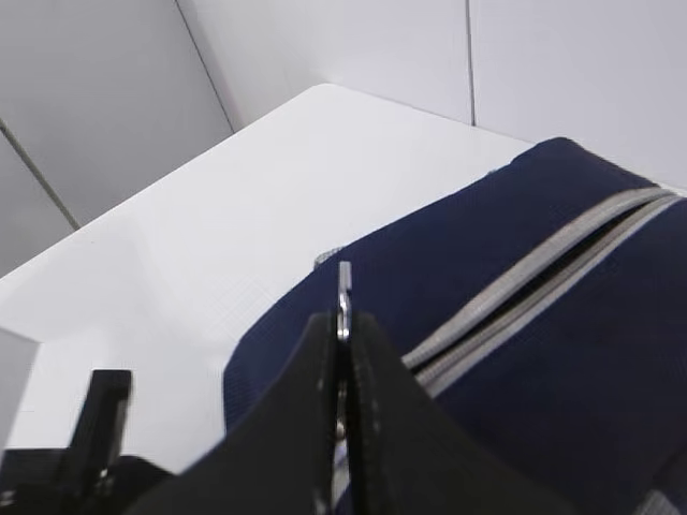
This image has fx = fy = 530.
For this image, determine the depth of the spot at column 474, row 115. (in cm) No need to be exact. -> about 67 cm
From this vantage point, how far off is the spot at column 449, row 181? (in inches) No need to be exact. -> about 24 in
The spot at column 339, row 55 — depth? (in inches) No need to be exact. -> about 32 in
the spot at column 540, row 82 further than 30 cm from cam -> yes
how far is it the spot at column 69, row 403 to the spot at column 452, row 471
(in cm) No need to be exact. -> about 54 cm
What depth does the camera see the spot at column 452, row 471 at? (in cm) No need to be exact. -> about 6 cm
